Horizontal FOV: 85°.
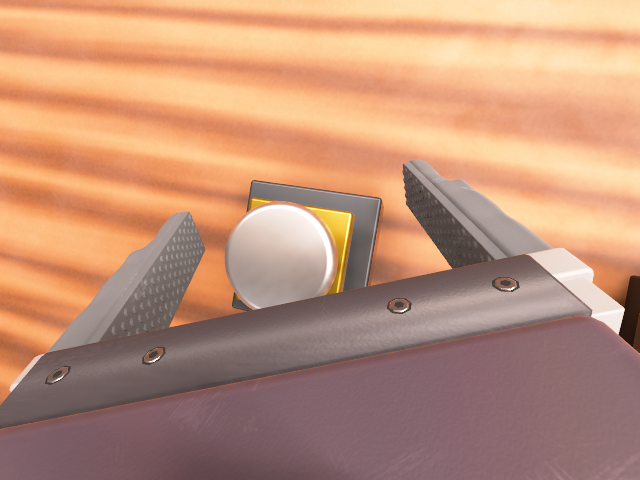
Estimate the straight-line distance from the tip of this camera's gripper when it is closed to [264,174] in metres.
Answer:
0.086

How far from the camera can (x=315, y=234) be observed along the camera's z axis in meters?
0.156

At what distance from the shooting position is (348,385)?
5.4 cm

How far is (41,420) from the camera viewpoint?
63mm

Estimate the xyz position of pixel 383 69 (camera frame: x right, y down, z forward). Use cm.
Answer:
(4.4, -11.7, 24.2)

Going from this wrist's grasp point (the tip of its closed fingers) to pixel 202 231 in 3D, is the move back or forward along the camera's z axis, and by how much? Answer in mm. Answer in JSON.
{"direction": "forward", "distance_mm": 84}

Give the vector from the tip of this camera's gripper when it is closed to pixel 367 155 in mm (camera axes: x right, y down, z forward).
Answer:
(44, -42, 59)

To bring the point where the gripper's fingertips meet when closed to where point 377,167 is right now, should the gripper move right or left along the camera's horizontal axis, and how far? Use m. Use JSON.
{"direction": "right", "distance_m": 0.050}

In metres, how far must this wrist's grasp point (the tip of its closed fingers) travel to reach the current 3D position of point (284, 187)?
0.030

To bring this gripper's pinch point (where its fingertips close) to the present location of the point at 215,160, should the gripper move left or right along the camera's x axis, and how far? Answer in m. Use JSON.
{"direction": "left", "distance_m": 0.069}

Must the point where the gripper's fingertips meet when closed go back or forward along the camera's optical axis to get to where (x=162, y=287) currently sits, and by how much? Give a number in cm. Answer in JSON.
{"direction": "back", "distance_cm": 4.6}

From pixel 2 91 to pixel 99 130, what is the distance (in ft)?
0.354

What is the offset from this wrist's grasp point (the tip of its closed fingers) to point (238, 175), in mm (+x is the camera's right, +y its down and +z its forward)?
(-50, -31, 78)

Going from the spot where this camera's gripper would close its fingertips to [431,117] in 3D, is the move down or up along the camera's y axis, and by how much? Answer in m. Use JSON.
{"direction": "up", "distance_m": 0.065}

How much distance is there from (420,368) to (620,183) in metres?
0.236

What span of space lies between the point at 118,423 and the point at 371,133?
8.79 inches

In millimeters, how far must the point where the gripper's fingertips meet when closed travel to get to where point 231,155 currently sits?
108

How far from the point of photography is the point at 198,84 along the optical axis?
270 millimetres

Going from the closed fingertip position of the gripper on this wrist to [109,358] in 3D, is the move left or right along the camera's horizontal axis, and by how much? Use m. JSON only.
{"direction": "left", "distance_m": 0.033}

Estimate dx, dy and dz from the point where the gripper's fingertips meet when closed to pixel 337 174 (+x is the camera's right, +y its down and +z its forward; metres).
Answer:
(0.023, -0.029, 0.063)
